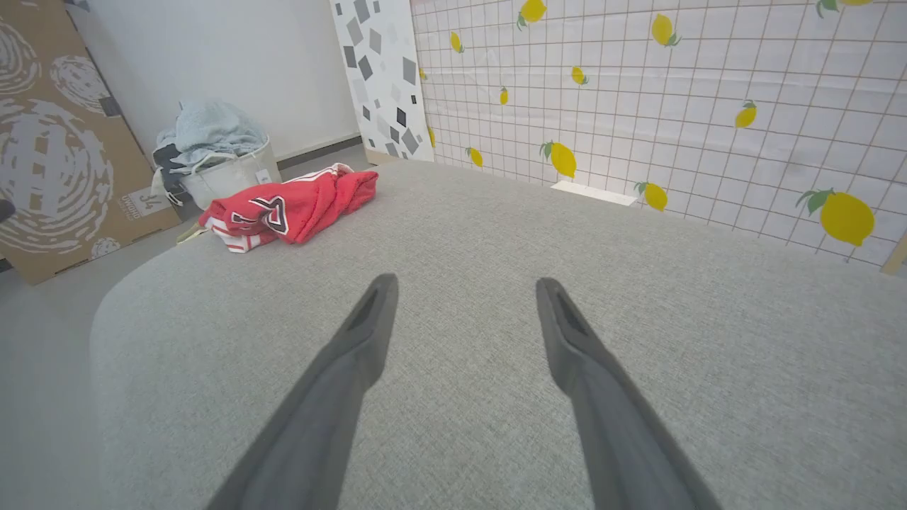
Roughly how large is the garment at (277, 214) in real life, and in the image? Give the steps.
Real span: about 19.4 cm
Edge pixels: (214, 232), (375, 187)
Span in the image = sqrt((375 - 214)^2 + (232 - 187)^2) = 167 px
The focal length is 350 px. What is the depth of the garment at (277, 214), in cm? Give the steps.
Distance from the camera = focal length * real span / span in the image = 350 * 19.4 / 167 = 40.7 cm
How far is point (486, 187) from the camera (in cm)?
46.2
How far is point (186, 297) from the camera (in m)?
0.342
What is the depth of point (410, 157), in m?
1.489
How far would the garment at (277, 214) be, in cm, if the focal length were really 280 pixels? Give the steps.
Distance from the camera = focal length * real span / span in the image = 280 * 19.4 / 167 = 32.5 cm
